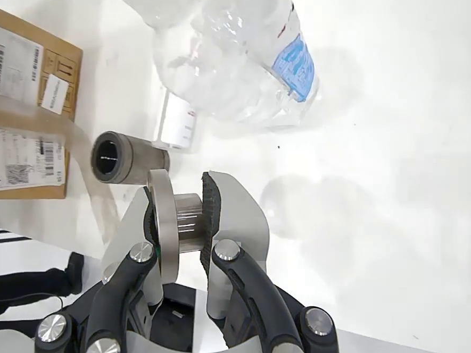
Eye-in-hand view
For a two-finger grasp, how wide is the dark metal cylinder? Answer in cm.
4.7 centimeters

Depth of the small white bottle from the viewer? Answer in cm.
25.3 centimeters

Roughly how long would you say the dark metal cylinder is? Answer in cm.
8.0 centimeters

